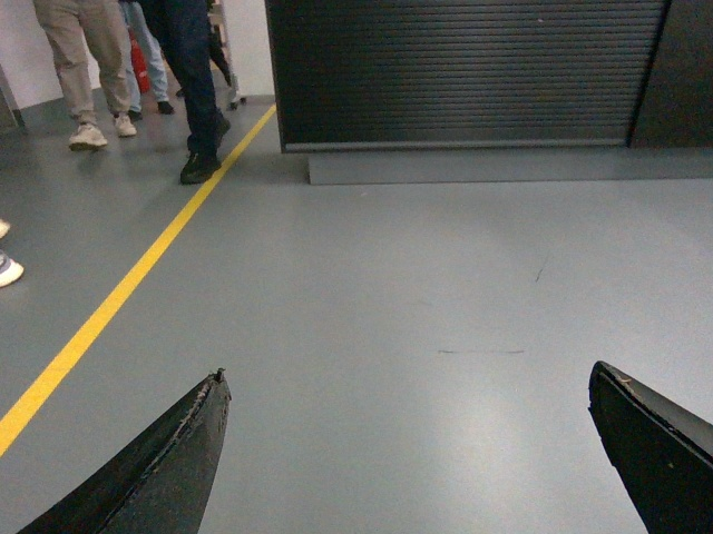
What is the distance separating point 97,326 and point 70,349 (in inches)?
3.41

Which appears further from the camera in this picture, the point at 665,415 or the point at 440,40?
the point at 440,40

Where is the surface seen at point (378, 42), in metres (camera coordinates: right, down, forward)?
(0.033, -0.806, 1.536)

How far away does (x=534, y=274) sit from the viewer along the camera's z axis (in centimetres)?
126.2

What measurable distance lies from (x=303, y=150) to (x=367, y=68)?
1.249 feet

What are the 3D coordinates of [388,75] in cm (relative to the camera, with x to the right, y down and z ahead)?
(7.0, -71.7, 158.9)

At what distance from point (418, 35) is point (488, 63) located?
0.270m

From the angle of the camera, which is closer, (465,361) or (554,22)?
(465,361)

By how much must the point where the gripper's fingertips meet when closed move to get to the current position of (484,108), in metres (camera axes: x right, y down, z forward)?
(0.419, -0.644, 1.552)

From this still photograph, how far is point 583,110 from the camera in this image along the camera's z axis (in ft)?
5.451

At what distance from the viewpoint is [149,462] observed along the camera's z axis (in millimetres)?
72

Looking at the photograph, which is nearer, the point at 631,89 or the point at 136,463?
the point at 136,463

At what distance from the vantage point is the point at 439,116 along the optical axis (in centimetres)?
166.4

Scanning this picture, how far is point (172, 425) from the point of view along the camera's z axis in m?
0.081

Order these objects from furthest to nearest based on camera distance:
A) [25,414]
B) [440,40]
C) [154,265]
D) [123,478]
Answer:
[440,40] → [154,265] → [25,414] → [123,478]

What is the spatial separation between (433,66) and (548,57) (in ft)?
1.330

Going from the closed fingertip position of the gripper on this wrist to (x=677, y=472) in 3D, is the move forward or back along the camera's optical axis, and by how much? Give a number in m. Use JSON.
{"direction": "back", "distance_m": 0.026}

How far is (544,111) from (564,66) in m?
0.162

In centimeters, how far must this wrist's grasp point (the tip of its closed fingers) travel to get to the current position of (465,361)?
90.0

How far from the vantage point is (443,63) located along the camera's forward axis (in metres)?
1.573

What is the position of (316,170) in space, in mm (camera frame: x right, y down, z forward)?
(-209, -425, 1810)

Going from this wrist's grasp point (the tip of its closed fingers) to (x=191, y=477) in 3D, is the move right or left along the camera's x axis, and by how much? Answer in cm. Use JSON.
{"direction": "left", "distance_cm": 4.2}

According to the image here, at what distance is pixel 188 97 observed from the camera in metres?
1.888

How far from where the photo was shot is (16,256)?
1.380 m

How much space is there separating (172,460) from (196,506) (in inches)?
0.63

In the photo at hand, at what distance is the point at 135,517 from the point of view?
67 millimetres

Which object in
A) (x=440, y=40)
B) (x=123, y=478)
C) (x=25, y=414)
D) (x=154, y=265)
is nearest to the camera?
(x=123, y=478)
